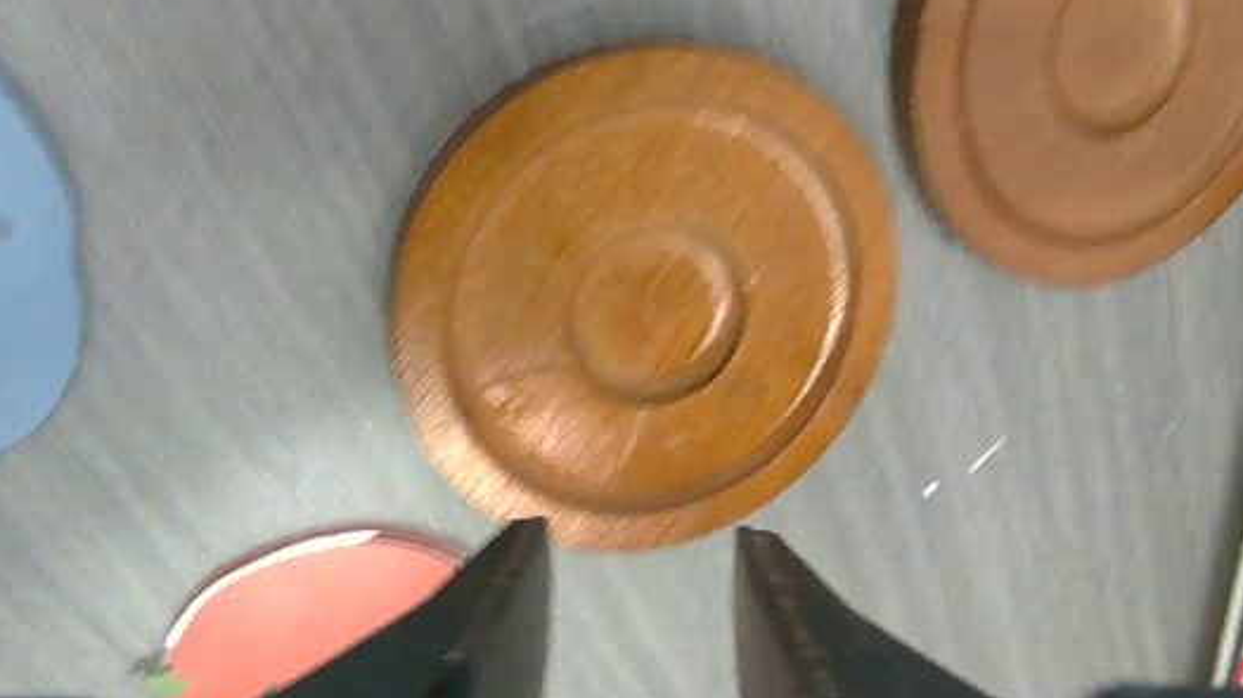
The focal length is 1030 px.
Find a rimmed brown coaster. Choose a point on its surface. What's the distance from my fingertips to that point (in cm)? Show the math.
Where the fingertips would meet: pixel (633, 545), depth: about 14.9 cm
Rimmed brown coaster: pixel (645, 275), depth: about 21.0 cm
Forward = object depth - fingertip depth = 21.0 - 14.9 = 6.1 cm
Right of the fingertips: about 0.1 cm
Down from the fingertips: about -4.8 cm
Distance = sqrt(forward^2 + right^2 + down^2) = sqrt(6.1^2 + 0.1^2 + (-4.8)^2) = 7.8 cm
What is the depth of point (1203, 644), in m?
0.34
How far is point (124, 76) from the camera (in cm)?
17.0
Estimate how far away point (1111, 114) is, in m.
0.23
